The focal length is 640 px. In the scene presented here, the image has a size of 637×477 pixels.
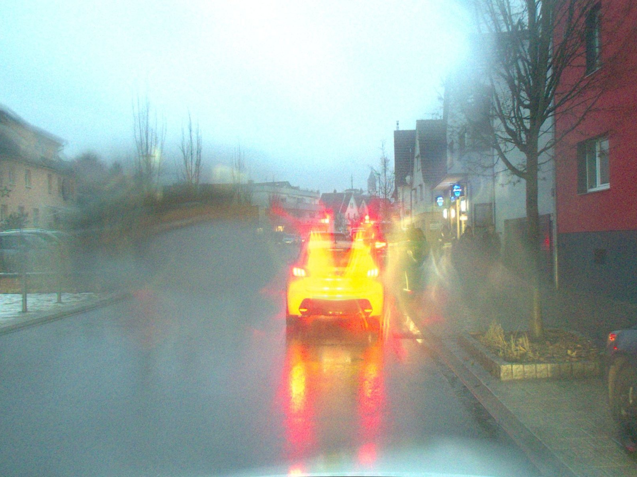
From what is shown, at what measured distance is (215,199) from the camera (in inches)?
2800

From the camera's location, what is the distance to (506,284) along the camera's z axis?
59.3ft

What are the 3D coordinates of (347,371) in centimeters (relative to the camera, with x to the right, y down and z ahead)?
(48, 206, 1040)

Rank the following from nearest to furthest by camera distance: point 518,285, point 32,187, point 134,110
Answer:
point 518,285 → point 134,110 → point 32,187

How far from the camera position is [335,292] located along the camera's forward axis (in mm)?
10481

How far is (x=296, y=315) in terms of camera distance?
10.5 m

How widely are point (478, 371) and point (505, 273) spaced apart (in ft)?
50.9

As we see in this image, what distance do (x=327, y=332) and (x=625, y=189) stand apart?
278 inches

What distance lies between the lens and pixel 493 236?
61.2 ft

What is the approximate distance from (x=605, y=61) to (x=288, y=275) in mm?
5529

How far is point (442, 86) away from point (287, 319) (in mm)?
4445

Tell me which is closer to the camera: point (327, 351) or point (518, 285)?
point (327, 351)

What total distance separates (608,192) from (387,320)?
254 inches

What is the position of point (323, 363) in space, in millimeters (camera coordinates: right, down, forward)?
(89, 1929, 10366)

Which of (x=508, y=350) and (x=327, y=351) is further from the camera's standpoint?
(x=327, y=351)

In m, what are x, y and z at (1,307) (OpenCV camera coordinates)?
(-6.60, 1.36, 13.74)

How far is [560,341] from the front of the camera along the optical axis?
7.85 metres

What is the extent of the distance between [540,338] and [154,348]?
16.5ft

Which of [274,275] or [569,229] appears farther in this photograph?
[569,229]

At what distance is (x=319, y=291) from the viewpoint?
10.5 m

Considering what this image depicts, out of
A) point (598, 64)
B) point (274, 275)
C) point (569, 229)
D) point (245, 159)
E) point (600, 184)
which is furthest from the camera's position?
point (245, 159)

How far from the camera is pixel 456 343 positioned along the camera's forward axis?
29.6ft

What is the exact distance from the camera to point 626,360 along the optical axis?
4346 mm
